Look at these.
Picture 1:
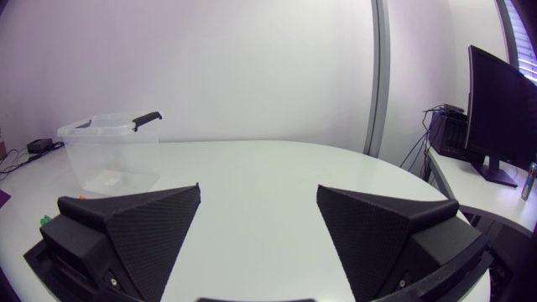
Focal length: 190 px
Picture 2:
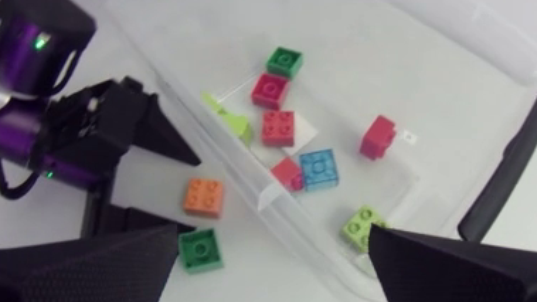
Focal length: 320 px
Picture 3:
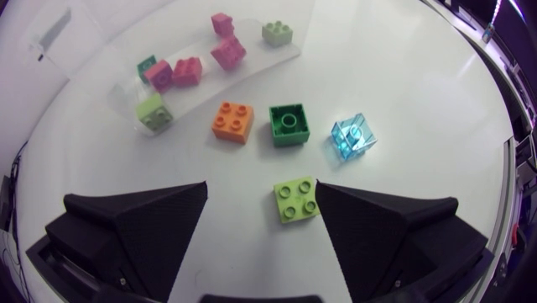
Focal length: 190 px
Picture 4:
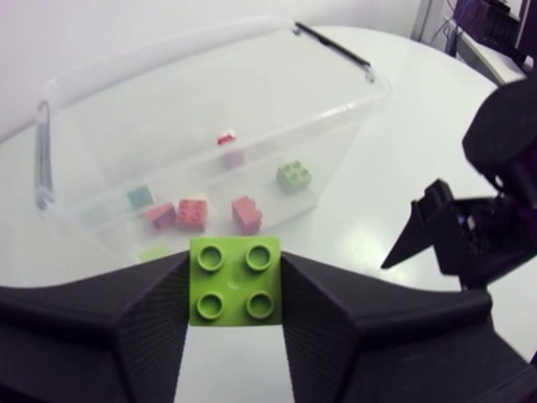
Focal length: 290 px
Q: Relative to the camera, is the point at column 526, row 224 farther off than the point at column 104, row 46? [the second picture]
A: no
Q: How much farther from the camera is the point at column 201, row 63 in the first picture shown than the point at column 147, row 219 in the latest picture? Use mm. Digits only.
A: 505
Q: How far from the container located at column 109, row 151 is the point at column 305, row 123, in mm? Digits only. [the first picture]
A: 748
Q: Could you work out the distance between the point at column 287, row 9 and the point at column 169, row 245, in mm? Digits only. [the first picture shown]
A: 862
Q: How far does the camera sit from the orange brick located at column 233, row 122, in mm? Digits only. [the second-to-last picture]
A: 170
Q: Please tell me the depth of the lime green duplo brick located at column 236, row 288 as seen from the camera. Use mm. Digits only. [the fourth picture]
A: 95
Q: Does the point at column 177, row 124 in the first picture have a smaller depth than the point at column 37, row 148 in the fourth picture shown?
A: no
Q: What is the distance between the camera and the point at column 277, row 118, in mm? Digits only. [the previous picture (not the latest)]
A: 179
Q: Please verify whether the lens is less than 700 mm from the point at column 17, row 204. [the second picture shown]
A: yes
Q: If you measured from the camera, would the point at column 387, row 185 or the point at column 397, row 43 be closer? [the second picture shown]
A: point at column 397, row 43
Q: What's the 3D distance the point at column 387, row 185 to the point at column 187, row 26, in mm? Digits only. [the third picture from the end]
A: 254
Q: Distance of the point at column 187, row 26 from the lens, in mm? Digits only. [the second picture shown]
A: 288
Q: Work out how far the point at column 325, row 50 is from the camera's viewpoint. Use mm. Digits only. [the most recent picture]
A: 262
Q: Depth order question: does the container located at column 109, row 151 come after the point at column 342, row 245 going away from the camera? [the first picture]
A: yes
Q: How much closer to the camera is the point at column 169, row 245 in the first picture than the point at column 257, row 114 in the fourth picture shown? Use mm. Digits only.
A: 319
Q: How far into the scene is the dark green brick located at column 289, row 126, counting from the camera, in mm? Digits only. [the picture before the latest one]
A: 177
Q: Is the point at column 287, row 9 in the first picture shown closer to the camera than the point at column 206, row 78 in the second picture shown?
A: no
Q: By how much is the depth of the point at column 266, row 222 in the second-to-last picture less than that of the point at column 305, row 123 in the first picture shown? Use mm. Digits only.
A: 688
